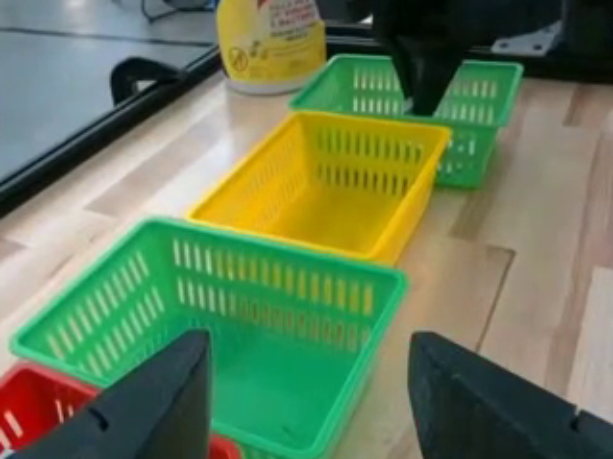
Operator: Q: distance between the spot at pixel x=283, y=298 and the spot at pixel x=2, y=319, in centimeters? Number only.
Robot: 18.0
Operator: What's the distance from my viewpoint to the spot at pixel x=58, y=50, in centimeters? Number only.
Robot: 351.9
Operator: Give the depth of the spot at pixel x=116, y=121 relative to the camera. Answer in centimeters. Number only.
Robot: 56.3
